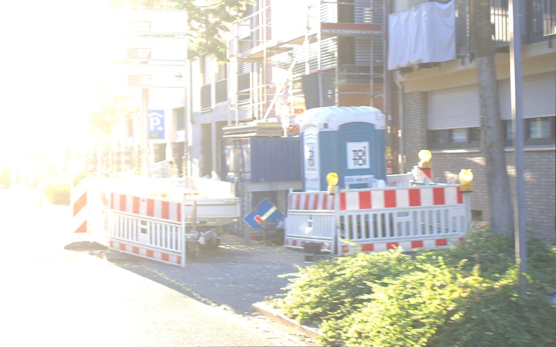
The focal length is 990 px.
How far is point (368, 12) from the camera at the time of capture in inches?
912

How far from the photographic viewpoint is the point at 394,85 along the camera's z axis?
22.5 metres

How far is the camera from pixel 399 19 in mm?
21541

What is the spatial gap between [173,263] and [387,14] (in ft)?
36.8

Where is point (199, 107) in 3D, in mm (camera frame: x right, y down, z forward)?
(-3236, -2619, 41933)

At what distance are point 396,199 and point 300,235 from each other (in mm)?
2584

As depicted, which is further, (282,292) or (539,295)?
(282,292)

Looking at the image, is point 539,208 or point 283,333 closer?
point 283,333

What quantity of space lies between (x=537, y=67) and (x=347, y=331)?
1096 cm

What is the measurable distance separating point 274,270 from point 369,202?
5.84 ft

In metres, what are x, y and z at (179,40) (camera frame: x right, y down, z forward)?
(-2.04, -2.71, 20.88)

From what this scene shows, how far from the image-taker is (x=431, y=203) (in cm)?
1457

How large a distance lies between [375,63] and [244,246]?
7655mm

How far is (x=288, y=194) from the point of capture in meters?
18.2

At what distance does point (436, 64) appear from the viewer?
20311mm

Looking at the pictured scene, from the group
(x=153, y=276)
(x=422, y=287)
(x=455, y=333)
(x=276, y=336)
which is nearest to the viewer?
(x=455, y=333)

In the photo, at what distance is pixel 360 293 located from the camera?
8.47 meters

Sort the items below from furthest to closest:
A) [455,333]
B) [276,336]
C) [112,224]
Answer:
[112,224] > [276,336] > [455,333]

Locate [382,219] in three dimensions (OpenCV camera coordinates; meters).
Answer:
(1.55, 0.71, 14.46)

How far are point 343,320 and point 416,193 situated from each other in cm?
637

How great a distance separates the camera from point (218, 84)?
39214 mm

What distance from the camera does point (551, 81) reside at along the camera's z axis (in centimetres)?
1755

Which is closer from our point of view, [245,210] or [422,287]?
[422,287]
